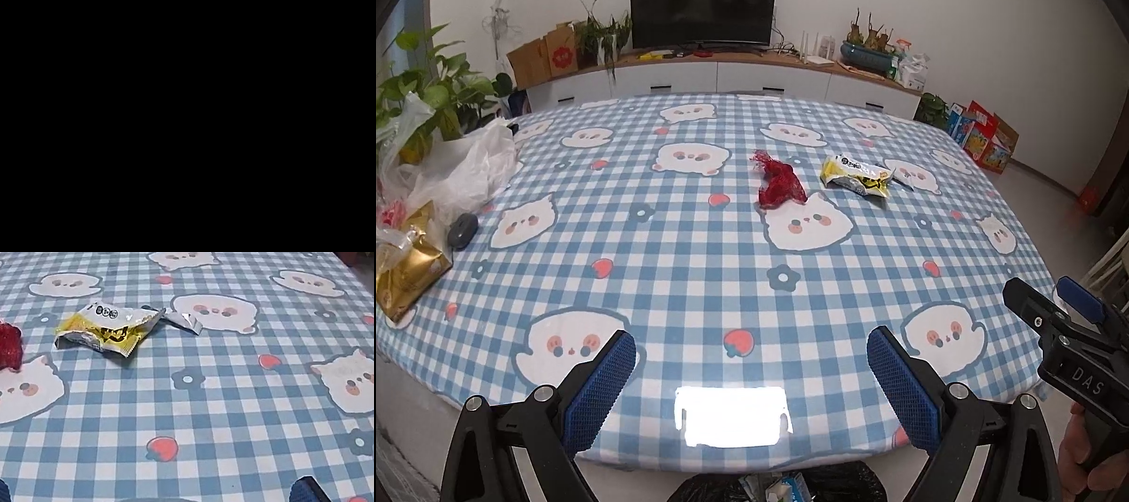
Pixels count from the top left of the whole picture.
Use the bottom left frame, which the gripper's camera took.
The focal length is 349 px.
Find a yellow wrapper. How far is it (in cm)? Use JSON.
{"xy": [111, 330], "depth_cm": 33.1}
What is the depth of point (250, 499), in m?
0.226
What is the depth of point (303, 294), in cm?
42.4
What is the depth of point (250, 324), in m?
0.372
